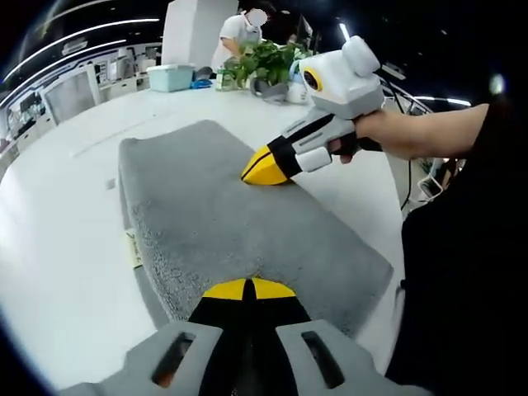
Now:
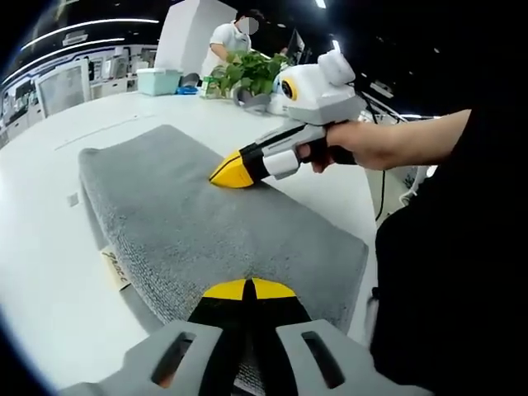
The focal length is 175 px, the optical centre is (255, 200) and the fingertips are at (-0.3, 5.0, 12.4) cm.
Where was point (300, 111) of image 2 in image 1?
[328, 104]
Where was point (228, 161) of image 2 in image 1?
[259, 157]
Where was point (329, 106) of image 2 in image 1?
[358, 98]
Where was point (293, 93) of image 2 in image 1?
[318, 85]
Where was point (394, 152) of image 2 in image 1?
[421, 143]
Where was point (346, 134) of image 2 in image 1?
[375, 125]
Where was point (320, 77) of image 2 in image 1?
[345, 67]
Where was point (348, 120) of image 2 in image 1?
[376, 110]
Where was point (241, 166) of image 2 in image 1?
[274, 164]
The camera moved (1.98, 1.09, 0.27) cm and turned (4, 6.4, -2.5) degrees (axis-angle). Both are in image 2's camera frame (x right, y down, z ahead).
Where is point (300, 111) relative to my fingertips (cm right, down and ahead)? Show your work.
Same point in image 1: (328, 104)
Lens distortion: too large to triangulate
Depth ≈ 16.8 cm
Right of the camera ≈ 4.9 cm
Down from the camera ≈ -9.6 cm
From the fingertips = (right, down, depth) - fingertips = (4.9, -9.6, 16.8) - (-0.3, 5.0, 12.4) = (5.2, -14.6, 4.4) cm
Between the fingers? no
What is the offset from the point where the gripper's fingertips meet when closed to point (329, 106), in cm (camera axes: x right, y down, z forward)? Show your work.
Same point in image 1: (358, 98)
Lens distortion: too large to triangulate
Depth ≈ 13.7 cm
Right of the camera ≈ 7.0 cm
Down from the camera ≈ -8.9 cm
From the fingertips = (right, down, depth) - fingertips = (7.0, -8.9, 13.7) - (-0.3, 5.0, 12.4) = (7.3, -13.9, 1.3) cm
Between the fingers? no
